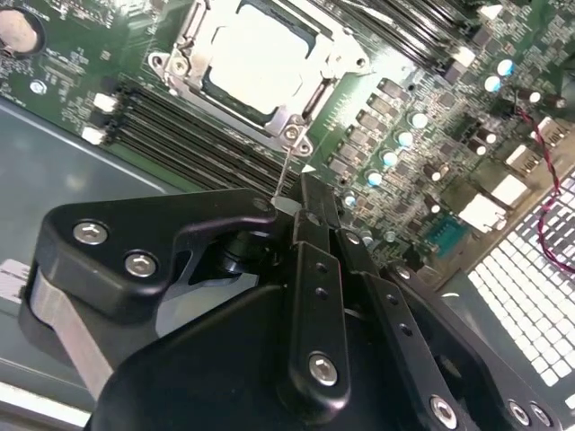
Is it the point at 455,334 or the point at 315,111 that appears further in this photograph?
the point at 315,111

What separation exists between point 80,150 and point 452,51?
0.213 m

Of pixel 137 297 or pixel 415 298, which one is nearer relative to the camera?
pixel 137 297

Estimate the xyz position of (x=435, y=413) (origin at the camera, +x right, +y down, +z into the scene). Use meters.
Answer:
(0.027, 0.036, 0.063)

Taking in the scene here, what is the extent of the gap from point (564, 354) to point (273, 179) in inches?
6.57

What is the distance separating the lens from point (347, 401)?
6.1 cm

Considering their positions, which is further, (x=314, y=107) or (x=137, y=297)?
(x=314, y=107)

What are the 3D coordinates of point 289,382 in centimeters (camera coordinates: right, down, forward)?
(0.1, 2.9, 6.0)

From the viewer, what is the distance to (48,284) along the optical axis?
69 millimetres

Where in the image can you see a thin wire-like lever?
(284, 171)

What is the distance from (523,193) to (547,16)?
93 millimetres

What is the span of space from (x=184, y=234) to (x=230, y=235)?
21 millimetres

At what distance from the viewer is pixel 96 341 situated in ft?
0.207

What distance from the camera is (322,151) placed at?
217 mm

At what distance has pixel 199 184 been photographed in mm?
225

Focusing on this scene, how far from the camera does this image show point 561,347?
15.0cm

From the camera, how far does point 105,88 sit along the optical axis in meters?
0.184

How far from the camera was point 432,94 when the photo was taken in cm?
20.1
